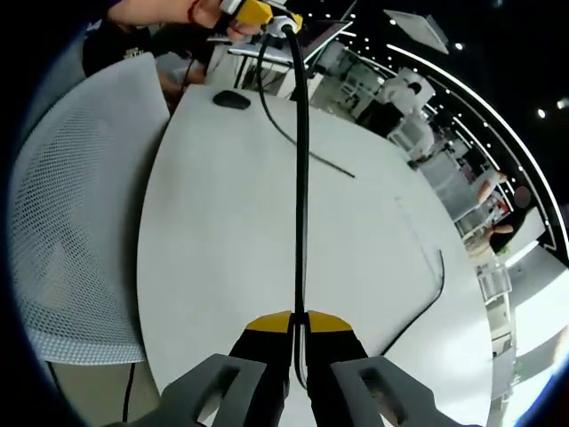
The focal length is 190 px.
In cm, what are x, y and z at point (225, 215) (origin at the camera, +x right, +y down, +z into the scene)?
(-8.6, -0.8, 23.0)

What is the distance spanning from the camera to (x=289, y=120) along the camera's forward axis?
0.467m

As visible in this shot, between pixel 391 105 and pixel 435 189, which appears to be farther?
pixel 391 105

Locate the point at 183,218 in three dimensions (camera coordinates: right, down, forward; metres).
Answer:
(-0.133, -0.004, 0.202)

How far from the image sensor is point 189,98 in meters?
0.354

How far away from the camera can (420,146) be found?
2.230 metres

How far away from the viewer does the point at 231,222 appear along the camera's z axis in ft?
0.749

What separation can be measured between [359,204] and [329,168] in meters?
0.103

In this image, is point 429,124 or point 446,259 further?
point 429,124

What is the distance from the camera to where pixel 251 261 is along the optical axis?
21.2 centimetres

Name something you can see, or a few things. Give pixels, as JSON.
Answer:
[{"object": "cable", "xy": [302, 168]}, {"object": "gland", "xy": [283, 23]}]

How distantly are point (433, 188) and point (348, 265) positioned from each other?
3.380 feet

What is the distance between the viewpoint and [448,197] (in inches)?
32.67

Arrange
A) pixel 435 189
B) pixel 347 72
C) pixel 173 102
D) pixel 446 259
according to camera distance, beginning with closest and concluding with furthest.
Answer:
pixel 446 259 < pixel 173 102 < pixel 435 189 < pixel 347 72

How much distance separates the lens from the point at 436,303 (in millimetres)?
321

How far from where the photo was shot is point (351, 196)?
37.8cm

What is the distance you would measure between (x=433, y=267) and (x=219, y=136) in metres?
0.594

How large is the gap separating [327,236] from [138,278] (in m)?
0.261
